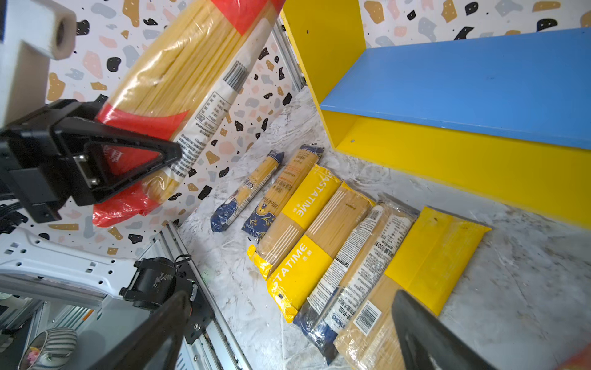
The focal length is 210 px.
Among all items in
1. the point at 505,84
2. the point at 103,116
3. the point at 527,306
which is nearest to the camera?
the point at 103,116

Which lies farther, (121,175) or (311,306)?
(311,306)

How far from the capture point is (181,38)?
0.166m

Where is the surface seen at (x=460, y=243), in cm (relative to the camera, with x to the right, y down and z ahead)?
(25.5, 8.4, 31.0)

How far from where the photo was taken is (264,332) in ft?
1.267

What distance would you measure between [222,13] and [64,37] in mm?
116

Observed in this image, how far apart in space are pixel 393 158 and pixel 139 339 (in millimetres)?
496

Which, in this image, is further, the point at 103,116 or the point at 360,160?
the point at 360,160

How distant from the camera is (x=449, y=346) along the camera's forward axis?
0.063 metres

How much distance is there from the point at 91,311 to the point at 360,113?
3.055ft

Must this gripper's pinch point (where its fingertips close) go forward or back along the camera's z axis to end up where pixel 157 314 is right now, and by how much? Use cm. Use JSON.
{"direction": "back", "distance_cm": 1.8}

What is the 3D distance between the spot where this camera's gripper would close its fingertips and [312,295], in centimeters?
30.0

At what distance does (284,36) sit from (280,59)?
0.250ft

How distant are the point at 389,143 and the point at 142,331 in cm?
52.5

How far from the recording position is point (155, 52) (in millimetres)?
167

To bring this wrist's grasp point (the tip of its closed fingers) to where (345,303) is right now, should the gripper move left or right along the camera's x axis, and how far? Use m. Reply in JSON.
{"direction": "right", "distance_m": 0.088}

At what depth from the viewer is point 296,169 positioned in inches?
21.83

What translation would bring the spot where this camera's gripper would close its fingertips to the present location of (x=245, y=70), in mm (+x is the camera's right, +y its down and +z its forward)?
(-40, -144, 90)

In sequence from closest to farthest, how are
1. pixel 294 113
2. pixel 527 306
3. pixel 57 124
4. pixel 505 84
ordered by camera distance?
pixel 57 124 → pixel 527 306 → pixel 505 84 → pixel 294 113

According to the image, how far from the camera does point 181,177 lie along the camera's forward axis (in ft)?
0.690

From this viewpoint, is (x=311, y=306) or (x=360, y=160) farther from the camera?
(x=360, y=160)

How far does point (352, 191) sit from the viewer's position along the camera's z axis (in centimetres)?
44.2

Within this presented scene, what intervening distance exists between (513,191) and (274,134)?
622 mm

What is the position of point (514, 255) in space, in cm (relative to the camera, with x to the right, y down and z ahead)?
(32.0, 9.7, 29.6)

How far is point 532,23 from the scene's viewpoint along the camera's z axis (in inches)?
15.02

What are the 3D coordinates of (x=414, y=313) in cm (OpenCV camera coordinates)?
(4.7, 4.6, 7.8)

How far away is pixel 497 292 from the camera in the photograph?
0.283 metres
